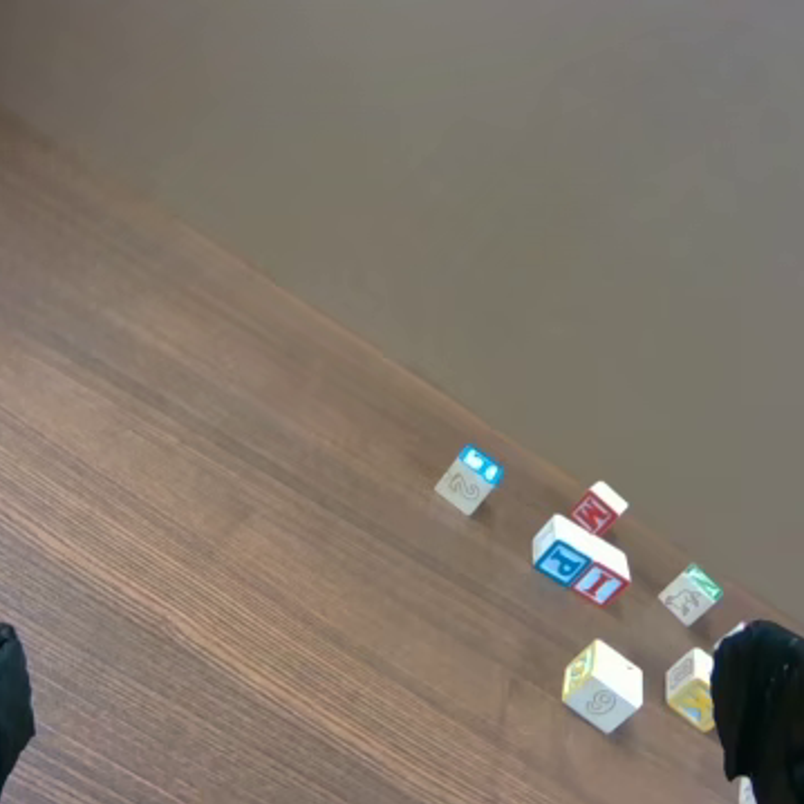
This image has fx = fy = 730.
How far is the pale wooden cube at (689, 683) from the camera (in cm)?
42.8
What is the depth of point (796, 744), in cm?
8.3
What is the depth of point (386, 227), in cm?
58.8
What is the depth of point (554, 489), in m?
0.590
